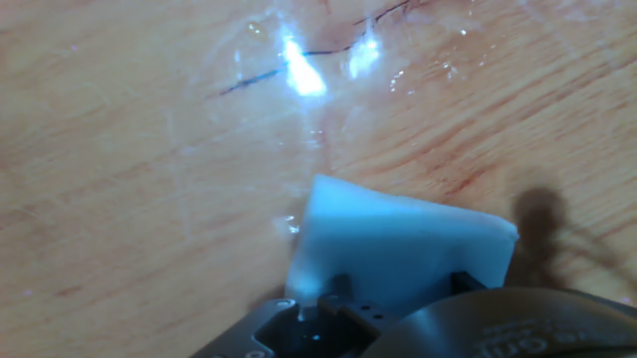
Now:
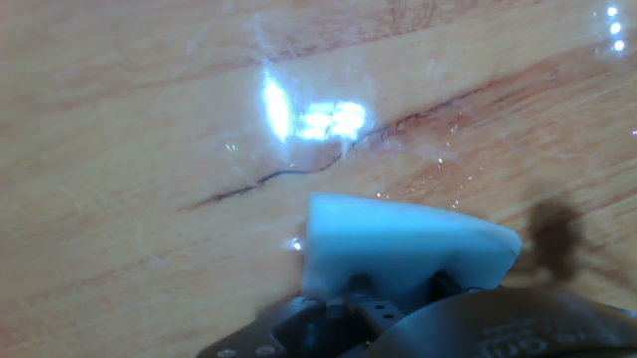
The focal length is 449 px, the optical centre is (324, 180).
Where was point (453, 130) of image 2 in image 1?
[474, 1]
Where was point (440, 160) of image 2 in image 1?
[463, 31]
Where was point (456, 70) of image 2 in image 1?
out of view
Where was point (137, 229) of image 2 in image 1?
[167, 119]
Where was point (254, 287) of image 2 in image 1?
[288, 171]
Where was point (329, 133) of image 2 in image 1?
[353, 8]
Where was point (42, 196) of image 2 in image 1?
[68, 92]
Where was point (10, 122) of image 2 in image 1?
[29, 19]
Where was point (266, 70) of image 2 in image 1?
out of view
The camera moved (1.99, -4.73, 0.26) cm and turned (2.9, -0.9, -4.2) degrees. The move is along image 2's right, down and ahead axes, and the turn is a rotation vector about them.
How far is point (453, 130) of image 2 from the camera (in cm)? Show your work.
Match in image 1: (474, 1)
Lens distortion: small
With the camera's turn undone = (474, 1) rotated by (-2.9, 0.9, 4.2) degrees = (491, 37)
Disparity in y = 37 - 130 = -93 px
Pixels from centre = 37 - 180 = -143 px
Depth = (focal length · move down - pixels from centre · move ahead) / disparity = (449 · (-4.73) - (-143) · 0.26) / (-93) = (-2123.77 - (-37.18)) / (-93) = -2086.59 / (-93) = 22.4 cm
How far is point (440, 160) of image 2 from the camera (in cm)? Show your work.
Match in image 1: (463, 31)
Lens distortion: small
With the camera's turn undone = (463, 31) rotated by (-2.9, 0.9, 4.2) degrees = (478, 66)
Disparity in y = 66 - 160 = -94 px
Pixels from centre = 66 - 180 = -114 px
Depth = (focal length · move down - pixels from centre · move ahead) / disparity = (449 · (-4.73) - (-114) · 0.26) / (-94) = (-2123.77 - (-29.64)) / (-94) = -2094.13 / (-94) = 22.3 cm
